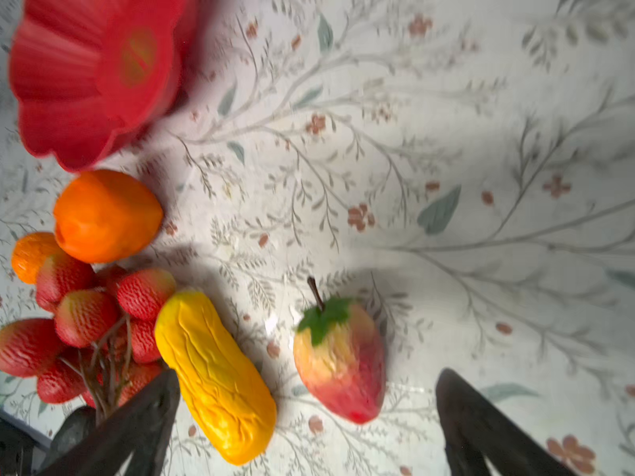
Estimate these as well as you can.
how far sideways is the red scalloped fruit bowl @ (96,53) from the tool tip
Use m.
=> left 0.240 m
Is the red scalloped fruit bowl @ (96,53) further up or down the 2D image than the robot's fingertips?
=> up
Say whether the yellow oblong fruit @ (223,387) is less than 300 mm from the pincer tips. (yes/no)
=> yes
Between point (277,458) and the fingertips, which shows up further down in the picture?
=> point (277,458)
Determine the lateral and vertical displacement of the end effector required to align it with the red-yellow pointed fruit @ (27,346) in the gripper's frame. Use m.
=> left 0.191 m; down 0.060 m
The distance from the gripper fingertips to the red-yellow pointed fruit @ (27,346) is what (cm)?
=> 21.2 cm
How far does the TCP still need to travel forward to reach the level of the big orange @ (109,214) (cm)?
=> 13.0 cm
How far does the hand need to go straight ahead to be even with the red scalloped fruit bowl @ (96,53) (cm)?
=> 30.0 cm
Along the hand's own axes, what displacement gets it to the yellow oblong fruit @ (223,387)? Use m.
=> left 0.056 m; down 0.080 m; forward 0.055 m
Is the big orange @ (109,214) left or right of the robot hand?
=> left
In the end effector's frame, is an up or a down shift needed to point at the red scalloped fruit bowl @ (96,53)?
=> up
